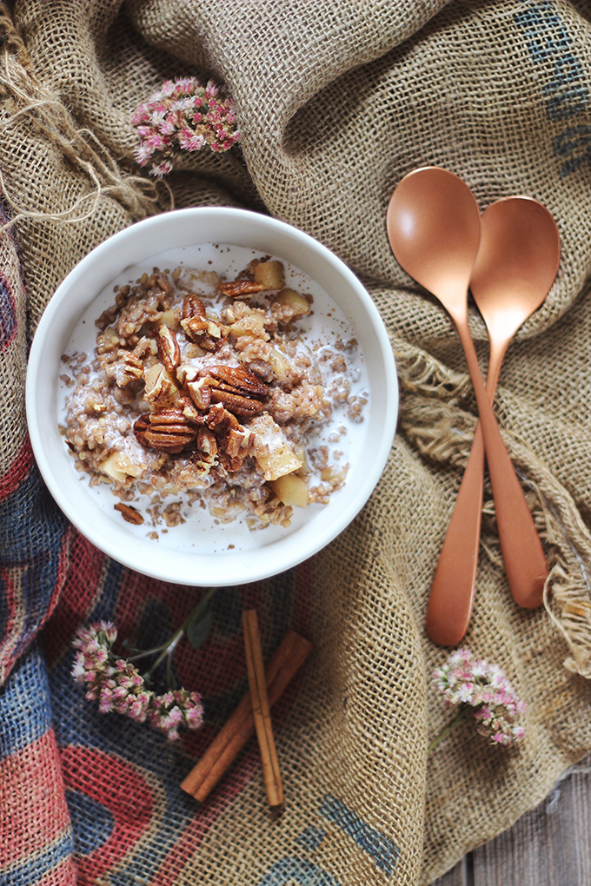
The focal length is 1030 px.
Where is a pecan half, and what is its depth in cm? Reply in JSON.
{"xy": [232, 389], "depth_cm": 39.2}
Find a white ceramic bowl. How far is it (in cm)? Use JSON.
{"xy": [83, 300], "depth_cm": 41.6}
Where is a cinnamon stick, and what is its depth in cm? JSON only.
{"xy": [262, 709], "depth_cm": 47.0}
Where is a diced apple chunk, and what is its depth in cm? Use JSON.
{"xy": [272, 448], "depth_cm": 38.9}
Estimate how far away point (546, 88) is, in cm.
45.4
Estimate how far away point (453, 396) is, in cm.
47.7
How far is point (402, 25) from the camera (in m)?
0.440
